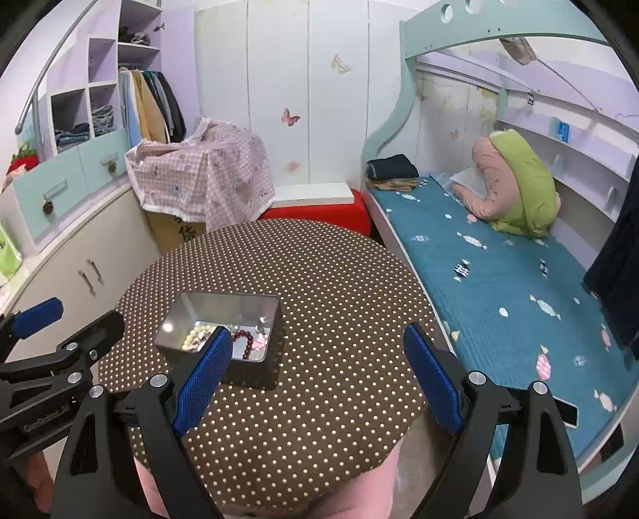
what is distance between the tin located at <255, 373> and the spot at <256, 213>
Answer:
1.277 m
For this image, is the tin located at <255, 373> less than 0.3 m away from the camera?
Answer:
yes
distance from the spot at <120, 341> to the spot at <251, 349>?
Answer:
0.240 m
For this image, is the camera closer to the spot at <120, 341> or not, when compared with the spot at <154, 247>?
Answer:
yes
